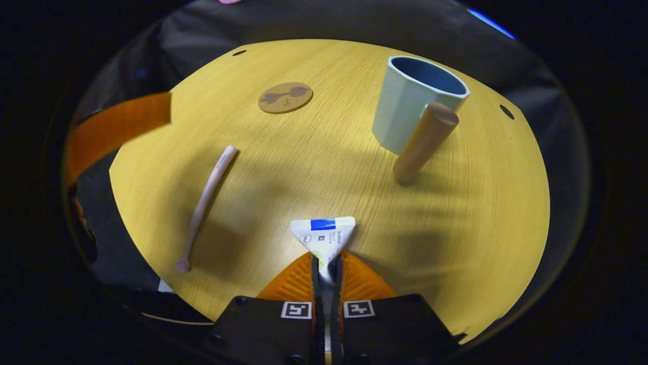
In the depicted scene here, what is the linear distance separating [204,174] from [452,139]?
0.323 m

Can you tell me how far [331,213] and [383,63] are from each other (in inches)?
14.22

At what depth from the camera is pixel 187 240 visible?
0.148m

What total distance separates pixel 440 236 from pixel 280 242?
0.495ft

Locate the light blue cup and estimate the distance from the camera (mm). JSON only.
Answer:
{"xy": [407, 104], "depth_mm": 113}

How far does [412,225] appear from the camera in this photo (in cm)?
14.1

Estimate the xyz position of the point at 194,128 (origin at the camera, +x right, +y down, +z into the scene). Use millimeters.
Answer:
(-224, -105, 225)

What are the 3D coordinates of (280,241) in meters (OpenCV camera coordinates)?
(-0.039, 0.060, 0.145)

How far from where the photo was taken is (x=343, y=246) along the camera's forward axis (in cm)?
12.0

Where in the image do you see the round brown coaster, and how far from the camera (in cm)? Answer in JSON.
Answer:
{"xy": [285, 97], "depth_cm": 22.5}

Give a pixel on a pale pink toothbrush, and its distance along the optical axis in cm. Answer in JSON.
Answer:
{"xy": [203, 202], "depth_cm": 16.1}

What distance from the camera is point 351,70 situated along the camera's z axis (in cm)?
25.8

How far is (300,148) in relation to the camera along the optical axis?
18.6cm

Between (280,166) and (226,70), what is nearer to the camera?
(280,166)

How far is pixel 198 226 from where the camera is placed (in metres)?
0.153

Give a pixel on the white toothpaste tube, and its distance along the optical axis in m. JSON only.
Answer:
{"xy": [322, 238], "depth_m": 0.124}

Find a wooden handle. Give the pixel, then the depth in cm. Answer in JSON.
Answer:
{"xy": [424, 142], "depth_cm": 9.2}

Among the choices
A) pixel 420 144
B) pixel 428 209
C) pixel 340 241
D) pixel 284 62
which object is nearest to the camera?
pixel 420 144

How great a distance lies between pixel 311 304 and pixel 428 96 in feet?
0.521

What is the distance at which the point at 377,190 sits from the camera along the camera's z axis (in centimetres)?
15.9

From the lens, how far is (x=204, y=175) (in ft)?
0.597

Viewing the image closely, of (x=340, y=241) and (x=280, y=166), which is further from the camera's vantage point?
(x=280, y=166)
